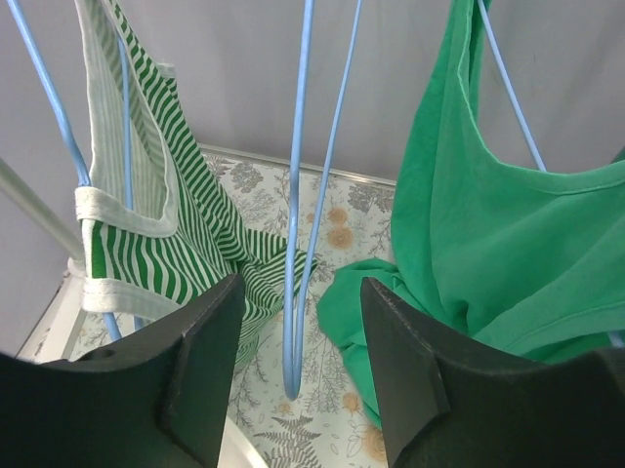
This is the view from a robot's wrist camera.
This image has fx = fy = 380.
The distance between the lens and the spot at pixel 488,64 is 18 inches.
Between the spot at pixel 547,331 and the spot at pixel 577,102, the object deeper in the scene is the spot at pixel 577,102.
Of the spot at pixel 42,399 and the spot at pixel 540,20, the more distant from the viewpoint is the spot at pixel 540,20.
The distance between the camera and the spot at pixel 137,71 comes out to 12 inches.
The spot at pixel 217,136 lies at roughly 28 inches from the camera.
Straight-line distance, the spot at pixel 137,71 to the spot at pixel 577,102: 20 inches.
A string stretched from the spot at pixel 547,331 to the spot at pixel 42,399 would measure 9 inches.
